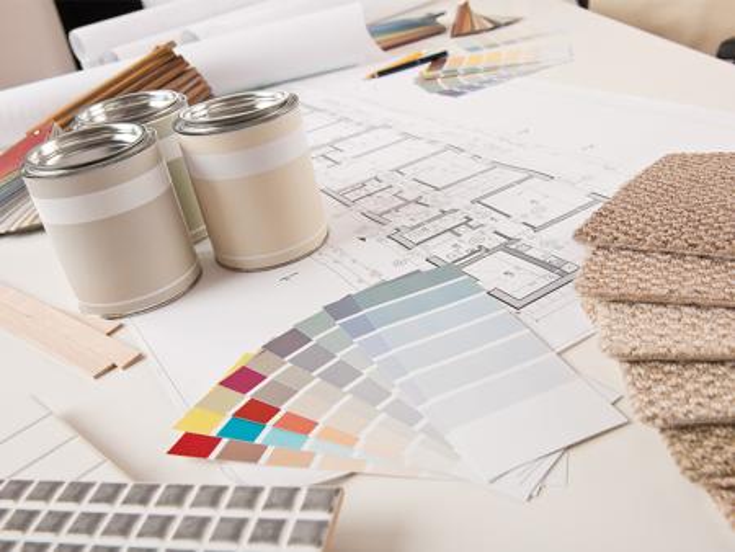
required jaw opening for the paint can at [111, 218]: 94 mm
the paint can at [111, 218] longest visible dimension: 138 mm
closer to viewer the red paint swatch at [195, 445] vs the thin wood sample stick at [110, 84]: the red paint swatch
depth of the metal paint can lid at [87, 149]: 802 mm
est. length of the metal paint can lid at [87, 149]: 99 mm
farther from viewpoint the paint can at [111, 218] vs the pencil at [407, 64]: the pencil
